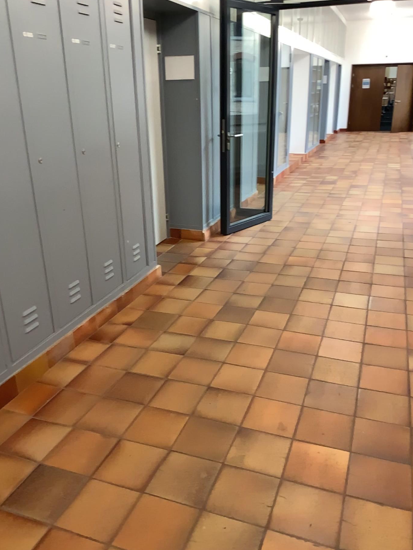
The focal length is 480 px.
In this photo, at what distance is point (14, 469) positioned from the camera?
80.4 inches

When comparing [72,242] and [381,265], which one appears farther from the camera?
[381,265]

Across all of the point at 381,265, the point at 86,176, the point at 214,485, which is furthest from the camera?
the point at 381,265

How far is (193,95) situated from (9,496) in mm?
3866

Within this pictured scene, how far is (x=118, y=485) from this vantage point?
195cm

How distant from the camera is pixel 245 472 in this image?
6.60 ft

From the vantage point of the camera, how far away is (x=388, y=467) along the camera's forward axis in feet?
6.62

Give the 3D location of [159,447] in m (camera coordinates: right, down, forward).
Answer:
(-0.21, 0.77, 2.17)

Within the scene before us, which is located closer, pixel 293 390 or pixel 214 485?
pixel 214 485

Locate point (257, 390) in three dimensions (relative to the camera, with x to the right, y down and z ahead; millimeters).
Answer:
(266, 607, 2552)

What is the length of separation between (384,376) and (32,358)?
196 centimetres

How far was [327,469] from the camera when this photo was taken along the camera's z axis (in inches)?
79.2

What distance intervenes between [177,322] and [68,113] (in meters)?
1.50

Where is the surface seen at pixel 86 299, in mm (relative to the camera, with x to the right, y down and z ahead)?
(-791, 162, 3180)

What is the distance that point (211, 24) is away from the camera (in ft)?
15.2

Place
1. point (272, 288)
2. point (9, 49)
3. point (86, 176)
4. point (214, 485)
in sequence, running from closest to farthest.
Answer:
point (214, 485) < point (9, 49) < point (86, 176) < point (272, 288)

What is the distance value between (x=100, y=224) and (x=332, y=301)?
1765mm

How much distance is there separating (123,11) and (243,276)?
2.17 m

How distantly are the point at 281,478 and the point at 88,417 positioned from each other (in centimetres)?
97

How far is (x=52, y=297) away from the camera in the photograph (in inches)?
111

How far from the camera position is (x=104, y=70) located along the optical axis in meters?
3.04

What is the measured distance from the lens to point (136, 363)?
284cm

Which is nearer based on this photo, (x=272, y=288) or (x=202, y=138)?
(x=272, y=288)
